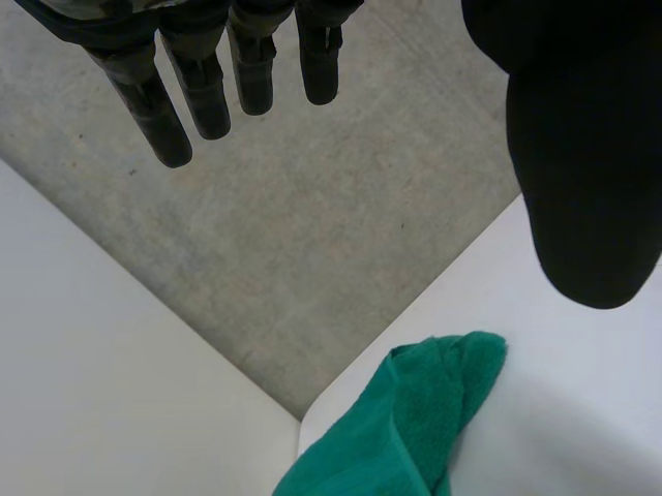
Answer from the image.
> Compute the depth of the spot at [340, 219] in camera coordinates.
0.650 m
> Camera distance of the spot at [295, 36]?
0.611 m
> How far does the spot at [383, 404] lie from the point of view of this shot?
0.383 m
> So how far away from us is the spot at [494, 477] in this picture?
0.276 m
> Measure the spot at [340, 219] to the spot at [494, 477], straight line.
0.438 m
